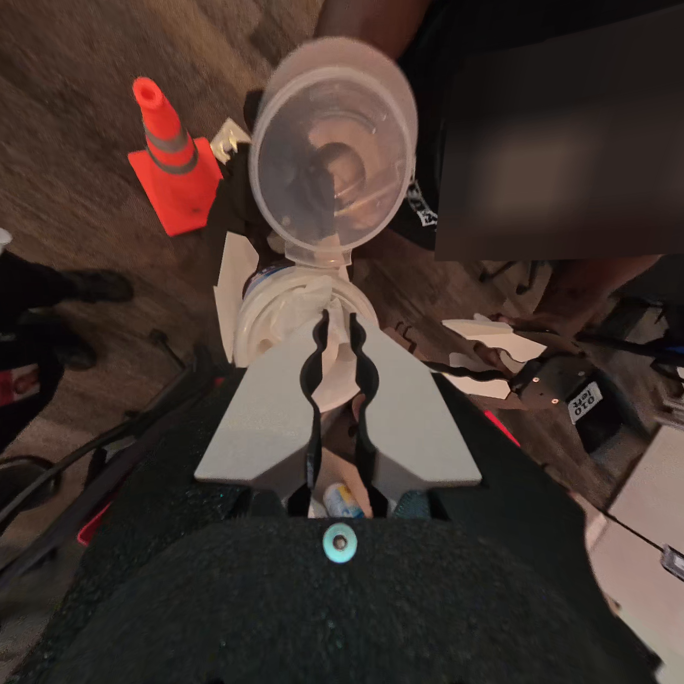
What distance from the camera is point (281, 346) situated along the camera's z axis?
10.7 centimetres

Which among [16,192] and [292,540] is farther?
[16,192]

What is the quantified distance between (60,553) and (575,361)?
2036mm

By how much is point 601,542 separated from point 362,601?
537.8 centimetres

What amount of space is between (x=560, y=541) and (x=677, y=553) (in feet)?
10.995

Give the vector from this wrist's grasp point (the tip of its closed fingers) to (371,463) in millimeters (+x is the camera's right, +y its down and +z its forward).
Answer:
(7, 45, -80)

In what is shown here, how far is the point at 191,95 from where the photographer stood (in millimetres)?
1093

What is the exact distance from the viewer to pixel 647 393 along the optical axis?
11.267 feet

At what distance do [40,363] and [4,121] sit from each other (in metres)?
0.999

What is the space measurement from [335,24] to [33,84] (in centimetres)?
128.2

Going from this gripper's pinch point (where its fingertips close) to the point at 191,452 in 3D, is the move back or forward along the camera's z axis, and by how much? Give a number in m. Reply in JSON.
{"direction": "back", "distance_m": 0.084}

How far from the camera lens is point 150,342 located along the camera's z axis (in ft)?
4.058

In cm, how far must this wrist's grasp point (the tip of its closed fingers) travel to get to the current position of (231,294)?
9.9

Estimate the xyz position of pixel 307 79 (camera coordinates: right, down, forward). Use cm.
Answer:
(-1.2, -9.2, 10.1)

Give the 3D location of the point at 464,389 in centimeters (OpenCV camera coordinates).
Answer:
(13.0, 5.0, 30.4)

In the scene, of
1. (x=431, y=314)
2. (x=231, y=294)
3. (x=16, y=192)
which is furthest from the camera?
(x=431, y=314)

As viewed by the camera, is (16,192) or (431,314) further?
(431,314)

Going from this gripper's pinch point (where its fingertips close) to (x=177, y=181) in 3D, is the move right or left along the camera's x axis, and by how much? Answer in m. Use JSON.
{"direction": "left", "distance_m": 0.480}

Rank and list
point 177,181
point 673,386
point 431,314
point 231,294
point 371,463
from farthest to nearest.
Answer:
point 673,386
point 431,314
point 177,181
point 231,294
point 371,463

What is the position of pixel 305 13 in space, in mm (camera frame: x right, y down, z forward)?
(-151, -1341, 1172)

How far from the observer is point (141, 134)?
106.4cm

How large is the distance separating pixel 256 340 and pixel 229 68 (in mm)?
1486

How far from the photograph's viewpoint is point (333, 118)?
11.3 centimetres

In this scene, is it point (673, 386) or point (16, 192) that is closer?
point (16, 192)

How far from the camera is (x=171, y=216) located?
1.129 meters

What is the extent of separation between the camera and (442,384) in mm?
90

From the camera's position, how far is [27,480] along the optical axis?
1.144 meters
